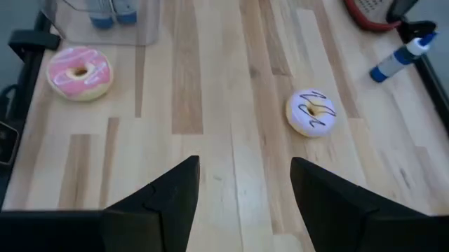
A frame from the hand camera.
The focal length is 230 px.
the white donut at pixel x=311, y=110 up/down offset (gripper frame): 5 cm down
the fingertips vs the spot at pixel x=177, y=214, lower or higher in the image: higher
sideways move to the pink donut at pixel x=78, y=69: 22 cm left
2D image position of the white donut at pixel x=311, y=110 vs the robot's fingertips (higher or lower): higher
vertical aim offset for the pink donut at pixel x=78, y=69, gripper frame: 2 cm up
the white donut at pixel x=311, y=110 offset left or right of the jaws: 13 cm right
